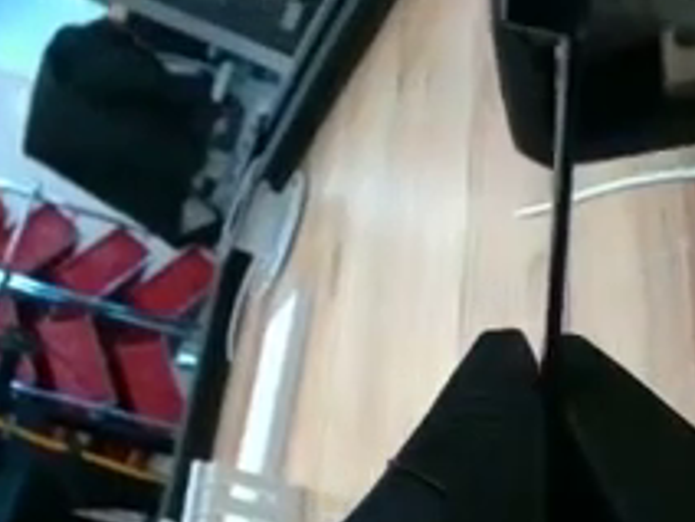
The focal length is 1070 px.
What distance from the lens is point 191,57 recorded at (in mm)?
3068

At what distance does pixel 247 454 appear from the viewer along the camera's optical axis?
22.30 inches

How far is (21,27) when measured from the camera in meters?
3.788

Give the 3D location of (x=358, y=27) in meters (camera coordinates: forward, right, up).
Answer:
(0.606, 0.008, 0.134)

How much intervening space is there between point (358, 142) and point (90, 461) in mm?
2632

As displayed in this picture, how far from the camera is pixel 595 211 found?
0.277m

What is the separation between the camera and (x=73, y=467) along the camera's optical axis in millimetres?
2999

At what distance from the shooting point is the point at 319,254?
57.4cm

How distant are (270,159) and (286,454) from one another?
247 millimetres

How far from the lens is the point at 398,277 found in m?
0.427

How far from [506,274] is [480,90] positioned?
0.101 metres

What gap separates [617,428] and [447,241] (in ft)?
0.999

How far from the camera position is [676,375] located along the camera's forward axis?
219 millimetres

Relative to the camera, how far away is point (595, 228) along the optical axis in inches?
10.80

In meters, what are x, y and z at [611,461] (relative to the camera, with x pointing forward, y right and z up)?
(0.076, 0.019, -0.014)

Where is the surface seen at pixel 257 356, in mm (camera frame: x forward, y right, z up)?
(646, -51, -56)

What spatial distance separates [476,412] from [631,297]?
0.173 meters

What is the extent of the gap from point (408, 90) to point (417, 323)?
0.151m
